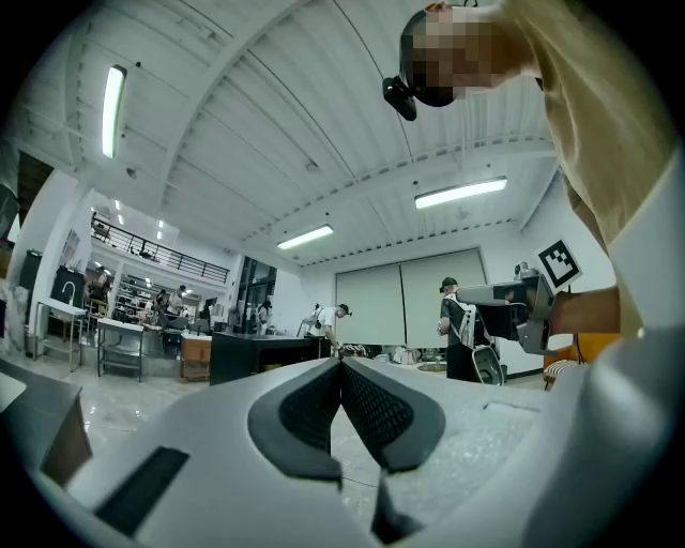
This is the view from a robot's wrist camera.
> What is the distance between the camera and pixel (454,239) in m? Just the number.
3.25
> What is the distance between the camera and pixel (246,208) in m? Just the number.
2.45
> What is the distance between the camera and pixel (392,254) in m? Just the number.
3.80
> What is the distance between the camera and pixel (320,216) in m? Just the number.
2.70
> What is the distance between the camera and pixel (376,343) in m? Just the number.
3.72
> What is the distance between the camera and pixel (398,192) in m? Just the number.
2.15
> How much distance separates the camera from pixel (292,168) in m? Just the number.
1.79
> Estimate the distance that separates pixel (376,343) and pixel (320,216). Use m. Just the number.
3.10
